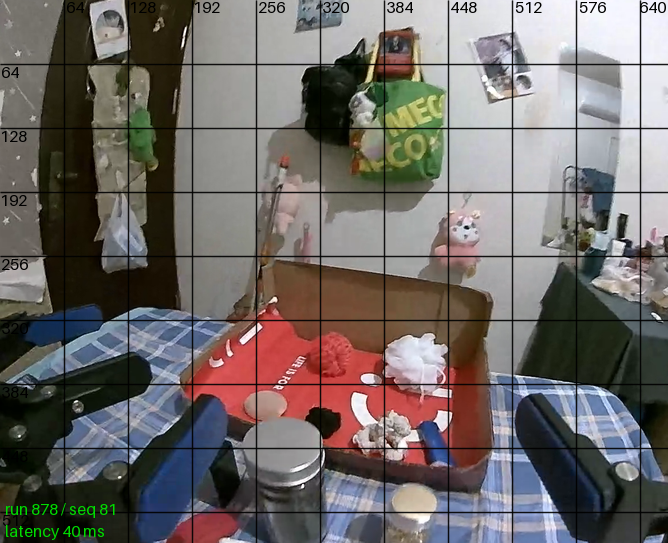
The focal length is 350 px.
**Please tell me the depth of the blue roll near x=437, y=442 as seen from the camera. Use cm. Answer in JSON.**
{"value_cm": 35.3}

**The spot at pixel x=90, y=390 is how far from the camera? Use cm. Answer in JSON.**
{"value_cm": 10.6}

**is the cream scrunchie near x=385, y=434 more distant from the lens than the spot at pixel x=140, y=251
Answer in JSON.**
{"value": false}

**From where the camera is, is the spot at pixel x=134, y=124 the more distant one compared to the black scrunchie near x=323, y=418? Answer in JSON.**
{"value": true}

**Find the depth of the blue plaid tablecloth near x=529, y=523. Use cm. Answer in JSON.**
{"value_cm": 24.4}

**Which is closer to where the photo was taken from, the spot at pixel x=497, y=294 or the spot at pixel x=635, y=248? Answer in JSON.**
{"value": "spot at pixel x=635, y=248"}

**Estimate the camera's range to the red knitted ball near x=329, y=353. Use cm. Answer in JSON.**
{"value_cm": 48.2}

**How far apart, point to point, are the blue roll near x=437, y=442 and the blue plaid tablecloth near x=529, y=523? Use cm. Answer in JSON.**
{"value_cm": 14.6}

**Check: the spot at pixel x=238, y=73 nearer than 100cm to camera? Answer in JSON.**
{"value": false}

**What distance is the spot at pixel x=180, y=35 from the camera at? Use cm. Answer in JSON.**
{"value_cm": 139.3}

